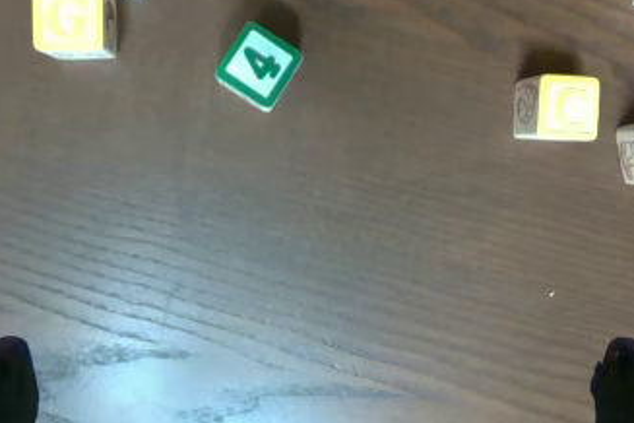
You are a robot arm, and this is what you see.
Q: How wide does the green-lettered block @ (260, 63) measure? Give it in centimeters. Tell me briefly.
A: The physical width of the green-lettered block @ (260, 63) comes out to 2.9 cm.
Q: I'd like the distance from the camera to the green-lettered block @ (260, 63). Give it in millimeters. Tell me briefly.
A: The z-distance from the camera to the green-lettered block @ (260, 63) is 283 mm.
